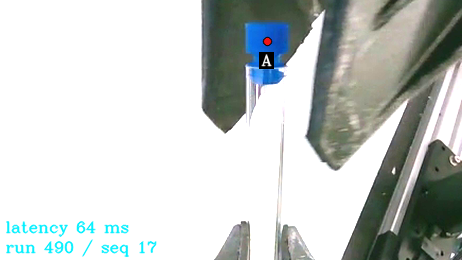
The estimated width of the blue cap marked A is 1.2 cm.
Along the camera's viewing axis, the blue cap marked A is 12.1 cm out.
